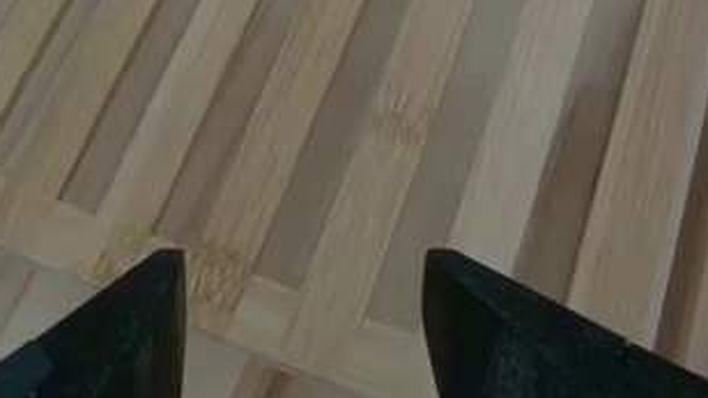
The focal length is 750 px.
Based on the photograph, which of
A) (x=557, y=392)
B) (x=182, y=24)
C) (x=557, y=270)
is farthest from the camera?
(x=182, y=24)

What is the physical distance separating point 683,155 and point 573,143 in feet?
0.076

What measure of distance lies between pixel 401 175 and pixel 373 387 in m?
0.048

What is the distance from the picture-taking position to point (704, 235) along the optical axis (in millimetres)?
172

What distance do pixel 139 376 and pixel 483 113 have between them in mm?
126

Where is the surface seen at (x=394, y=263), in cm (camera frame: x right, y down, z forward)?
(0.8, 1.4, 17.0)

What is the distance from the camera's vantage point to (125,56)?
0.626 feet

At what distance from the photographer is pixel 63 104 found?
0.187 metres

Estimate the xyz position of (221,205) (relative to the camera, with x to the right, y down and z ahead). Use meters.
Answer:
(-0.032, 0.002, 0.176)

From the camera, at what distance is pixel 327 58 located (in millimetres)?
188

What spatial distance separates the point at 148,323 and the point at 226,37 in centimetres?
12.5

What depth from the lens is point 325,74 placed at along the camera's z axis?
0.612 feet

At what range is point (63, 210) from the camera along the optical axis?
17.6 cm

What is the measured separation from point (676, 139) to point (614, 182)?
18 mm

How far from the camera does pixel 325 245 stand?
6.76 inches

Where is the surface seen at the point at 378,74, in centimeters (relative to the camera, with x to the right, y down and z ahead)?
(0.5, -3.1, 18.9)

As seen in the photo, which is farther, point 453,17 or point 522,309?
point 453,17

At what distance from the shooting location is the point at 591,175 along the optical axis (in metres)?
0.180

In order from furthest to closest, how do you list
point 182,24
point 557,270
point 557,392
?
point 182,24
point 557,270
point 557,392

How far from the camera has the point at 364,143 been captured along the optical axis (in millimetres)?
180

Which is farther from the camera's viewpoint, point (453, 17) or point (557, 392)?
point (453, 17)
